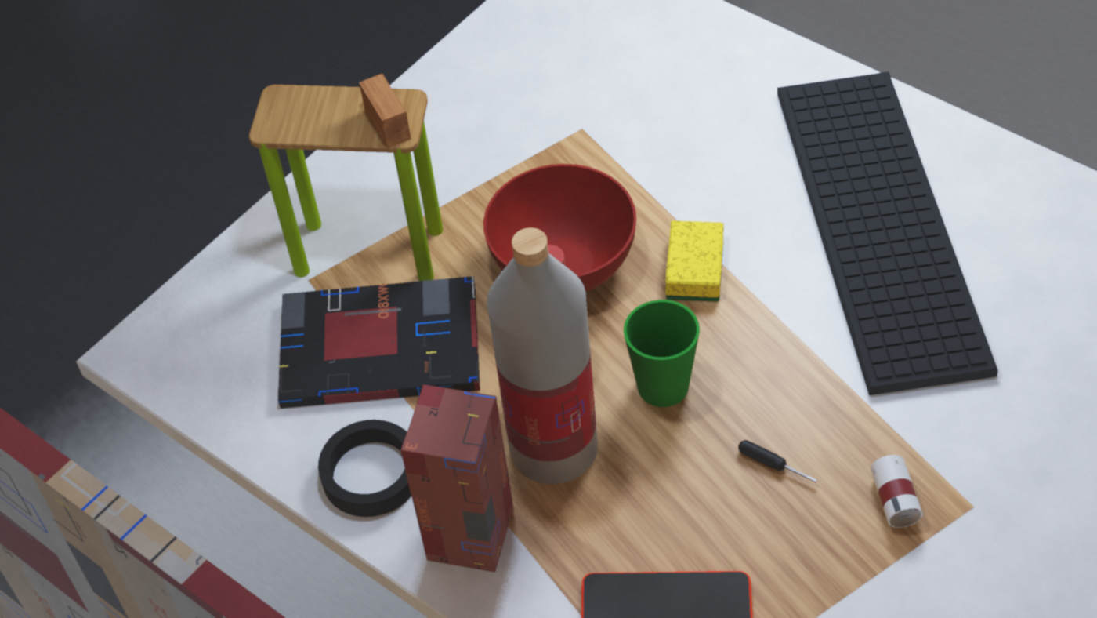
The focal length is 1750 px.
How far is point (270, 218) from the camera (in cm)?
194.9
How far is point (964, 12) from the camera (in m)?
3.037
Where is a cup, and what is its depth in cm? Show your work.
Position in the image: (662, 339)
Edge pixels: (661, 299), (661, 406)
Size in pixels = 406 − 299 = 107 px
True size ≈ 10.7 cm
Distance from the camera = focal length × true size / size in pixels = 1750 × 10.7 / 107 = 175.0 cm
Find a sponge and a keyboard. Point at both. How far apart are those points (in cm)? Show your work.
Sponge: at (694, 260), depth ≈ 182.9 cm
Keyboard: at (884, 236), depth ≈ 185.0 cm
Offset across the image ≈ 20.4 cm
Depth offset = 185.0 − 182.9 = 2.1 cm
Straight-line distance = √(offset across the image² + depth offset²) = √(20.4² + 2.1²) = 20.5 cm
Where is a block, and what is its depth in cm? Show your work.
Position in the image: (385, 110)
Edge pixels: (366, 80), (404, 141)
Size in pixels = √((404 − 366)² + (141 − 80)²) = 72 px
True size ≈ 7.1 cm
Distance from the camera = focal length × true size / size in pixels = 1750 × 7.1 / 72 = 172.6 cm
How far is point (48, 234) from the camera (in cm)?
285.7
